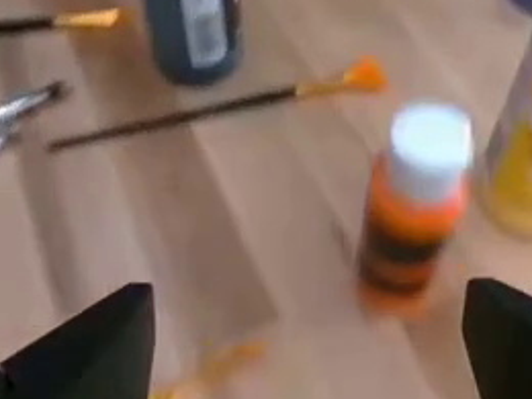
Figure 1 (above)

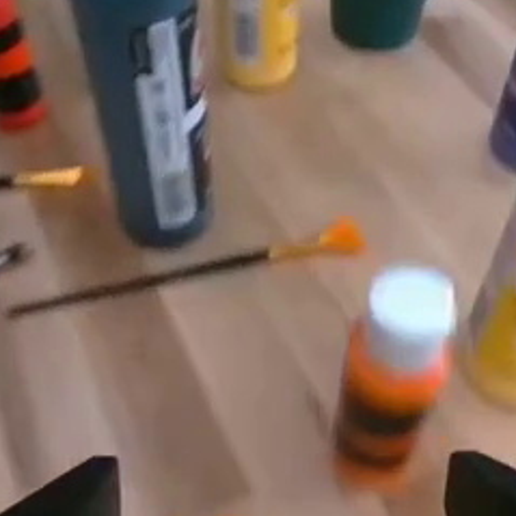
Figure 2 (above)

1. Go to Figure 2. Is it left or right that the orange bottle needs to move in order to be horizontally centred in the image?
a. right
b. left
b
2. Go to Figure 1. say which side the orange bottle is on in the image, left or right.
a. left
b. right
b
